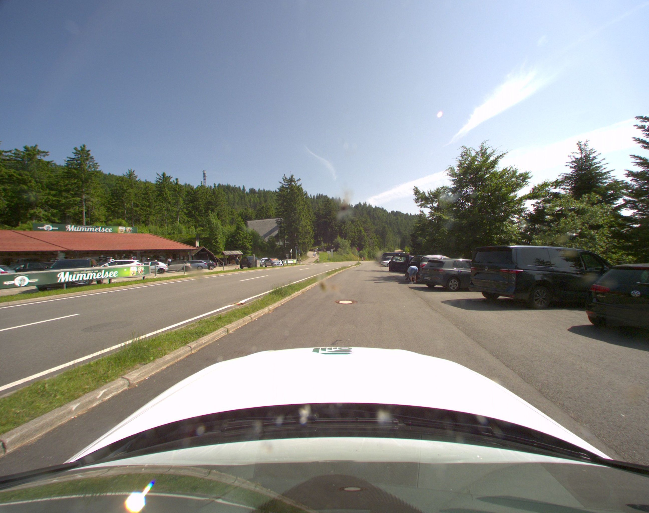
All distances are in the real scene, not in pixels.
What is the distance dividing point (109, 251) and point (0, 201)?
31838 millimetres

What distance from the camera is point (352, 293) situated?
9.80 metres

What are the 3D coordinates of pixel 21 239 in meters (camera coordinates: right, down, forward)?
(-38.60, -1.91, 30.48)

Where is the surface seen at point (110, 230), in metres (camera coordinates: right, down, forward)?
(-34.98, -3.88, 38.84)

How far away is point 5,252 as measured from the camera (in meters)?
28.2

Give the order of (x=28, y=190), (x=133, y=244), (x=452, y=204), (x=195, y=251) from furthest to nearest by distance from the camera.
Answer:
(x=28, y=190) → (x=195, y=251) → (x=133, y=244) → (x=452, y=204)

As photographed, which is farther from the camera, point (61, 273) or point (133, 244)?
point (133, 244)

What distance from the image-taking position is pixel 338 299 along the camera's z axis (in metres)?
8.60

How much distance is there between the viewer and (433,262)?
37.1 ft

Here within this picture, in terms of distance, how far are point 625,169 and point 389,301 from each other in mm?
12322

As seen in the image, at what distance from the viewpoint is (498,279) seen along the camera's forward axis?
24.8 ft

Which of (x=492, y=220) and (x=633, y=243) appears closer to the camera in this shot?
(x=633, y=243)

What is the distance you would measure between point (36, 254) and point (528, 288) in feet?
160

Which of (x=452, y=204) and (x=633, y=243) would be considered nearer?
(x=633, y=243)

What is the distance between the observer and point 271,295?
8406mm

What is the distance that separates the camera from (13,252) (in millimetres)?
28411

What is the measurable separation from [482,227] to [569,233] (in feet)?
15.3

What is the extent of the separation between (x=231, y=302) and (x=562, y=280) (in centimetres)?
1019

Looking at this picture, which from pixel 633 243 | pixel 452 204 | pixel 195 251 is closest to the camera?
pixel 633 243

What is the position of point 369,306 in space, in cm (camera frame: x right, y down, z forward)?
(122, 154, 740)

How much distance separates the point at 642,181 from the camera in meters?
10.0

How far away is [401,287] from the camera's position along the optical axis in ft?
37.7

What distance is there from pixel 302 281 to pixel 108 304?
7.84 m
